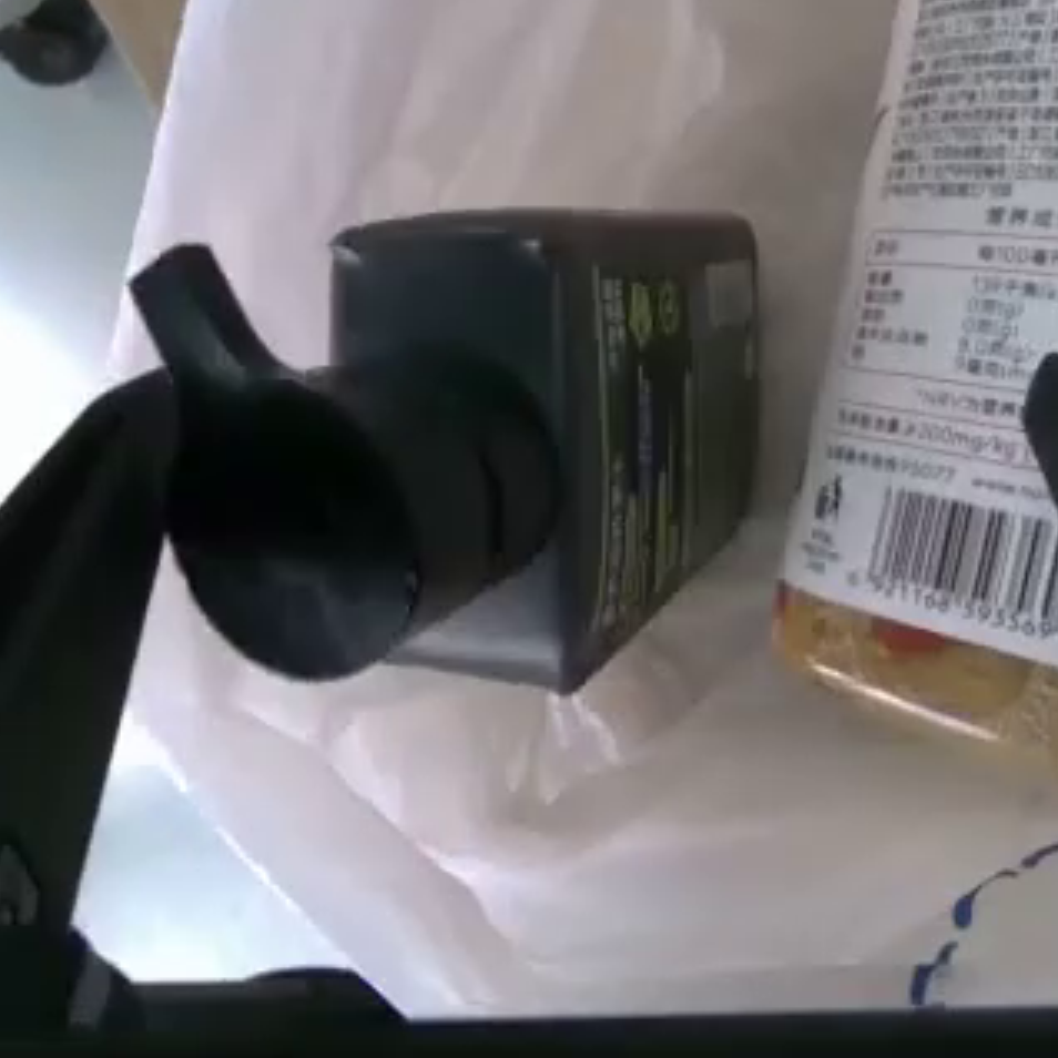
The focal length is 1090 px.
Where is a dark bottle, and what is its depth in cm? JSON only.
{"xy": [457, 497], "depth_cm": 10.9}
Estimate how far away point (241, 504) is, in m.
0.11
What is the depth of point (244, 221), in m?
0.15
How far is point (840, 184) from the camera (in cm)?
17.3
